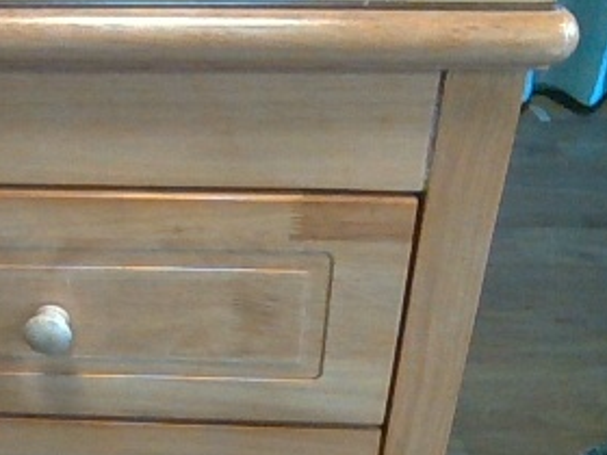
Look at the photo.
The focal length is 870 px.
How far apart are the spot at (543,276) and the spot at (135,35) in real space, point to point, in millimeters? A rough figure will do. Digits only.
874
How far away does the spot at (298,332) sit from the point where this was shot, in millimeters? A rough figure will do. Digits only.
463
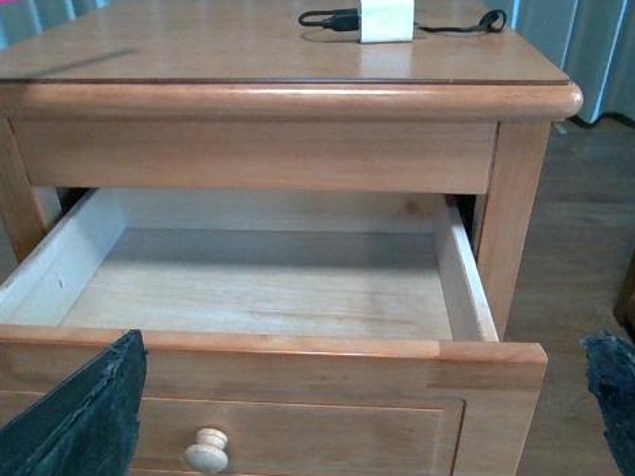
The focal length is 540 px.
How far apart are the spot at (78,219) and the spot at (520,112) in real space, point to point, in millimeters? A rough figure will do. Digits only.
382
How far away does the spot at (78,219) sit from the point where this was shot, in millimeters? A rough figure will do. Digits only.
487
